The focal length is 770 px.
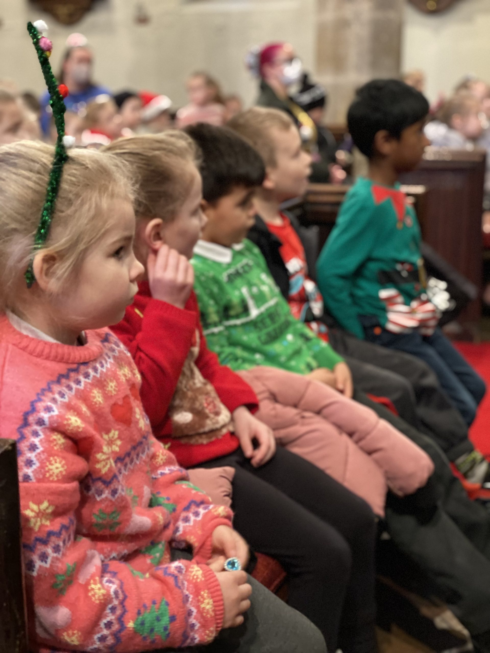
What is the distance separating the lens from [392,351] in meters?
2.58

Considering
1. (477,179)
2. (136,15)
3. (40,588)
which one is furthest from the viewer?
(136,15)

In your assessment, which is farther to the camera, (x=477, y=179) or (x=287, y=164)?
(x=477, y=179)

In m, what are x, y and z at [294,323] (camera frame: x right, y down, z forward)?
(0.14, -0.01, 2.17)

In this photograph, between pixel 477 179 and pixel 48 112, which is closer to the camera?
pixel 477 179

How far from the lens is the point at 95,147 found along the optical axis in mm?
1814

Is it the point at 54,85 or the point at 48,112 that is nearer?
the point at 54,85

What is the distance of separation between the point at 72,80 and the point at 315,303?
4.93 metres

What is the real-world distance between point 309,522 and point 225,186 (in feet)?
2.87

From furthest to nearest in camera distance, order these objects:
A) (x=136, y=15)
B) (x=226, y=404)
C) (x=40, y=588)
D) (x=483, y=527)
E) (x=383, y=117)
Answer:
1. (x=136, y=15)
2. (x=383, y=117)
3. (x=483, y=527)
4. (x=226, y=404)
5. (x=40, y=588)

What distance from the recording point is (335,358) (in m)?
2.21

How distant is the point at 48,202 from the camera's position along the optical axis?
1.03 meters

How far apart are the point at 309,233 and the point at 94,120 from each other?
2784 millimetres

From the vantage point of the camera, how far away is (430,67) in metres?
10.6

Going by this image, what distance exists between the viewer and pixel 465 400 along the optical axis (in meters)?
2.73

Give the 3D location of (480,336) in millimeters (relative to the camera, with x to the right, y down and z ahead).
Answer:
(1534, 62, 5012)

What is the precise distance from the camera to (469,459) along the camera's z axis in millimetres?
2498

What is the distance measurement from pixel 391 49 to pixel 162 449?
19.9 feet

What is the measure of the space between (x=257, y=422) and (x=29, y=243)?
781 mm

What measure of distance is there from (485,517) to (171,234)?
122cm

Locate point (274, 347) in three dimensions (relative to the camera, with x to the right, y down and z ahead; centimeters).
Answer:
(8, 6, 203)

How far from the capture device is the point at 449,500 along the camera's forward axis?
7.04 feet

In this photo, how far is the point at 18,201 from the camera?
1034 millimetres
